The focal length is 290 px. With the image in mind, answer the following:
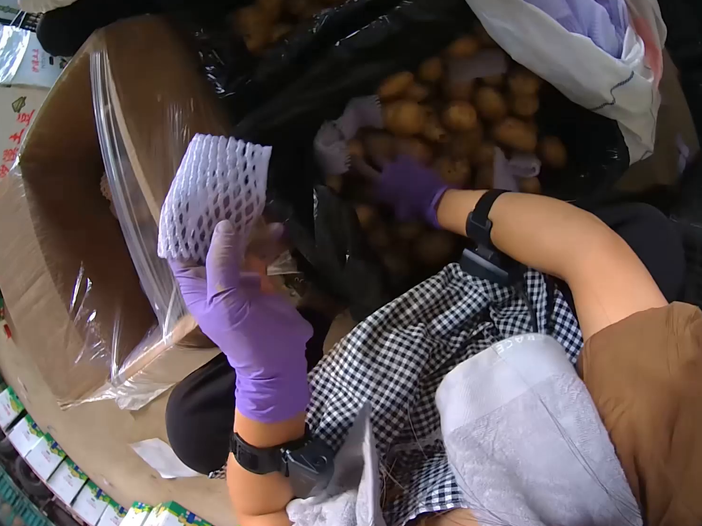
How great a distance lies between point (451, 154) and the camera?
445 mm

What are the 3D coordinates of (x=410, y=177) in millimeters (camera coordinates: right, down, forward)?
(80, -116, 377)

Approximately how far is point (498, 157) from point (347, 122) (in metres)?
0.238

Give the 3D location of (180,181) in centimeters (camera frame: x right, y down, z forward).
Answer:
(-12.2, -5.7, 17.6)

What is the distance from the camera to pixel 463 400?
0.175 meters

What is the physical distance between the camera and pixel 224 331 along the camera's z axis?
15.6 centimetres

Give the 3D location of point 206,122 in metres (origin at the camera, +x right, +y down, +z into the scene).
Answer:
(-0.175, -0.168, 0.287)

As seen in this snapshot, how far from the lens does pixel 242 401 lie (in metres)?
0.180

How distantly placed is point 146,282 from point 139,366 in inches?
5.35

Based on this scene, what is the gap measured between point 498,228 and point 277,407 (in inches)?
9.96

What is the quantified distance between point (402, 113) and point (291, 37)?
0.673 feet

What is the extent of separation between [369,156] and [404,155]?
0.187 ft

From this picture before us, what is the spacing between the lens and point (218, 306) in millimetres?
153

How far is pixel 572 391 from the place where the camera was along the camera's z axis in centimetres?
12.0

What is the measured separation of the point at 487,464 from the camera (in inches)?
5.22

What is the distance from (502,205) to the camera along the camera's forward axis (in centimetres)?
25.3

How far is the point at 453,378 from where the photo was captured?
7.47 inches
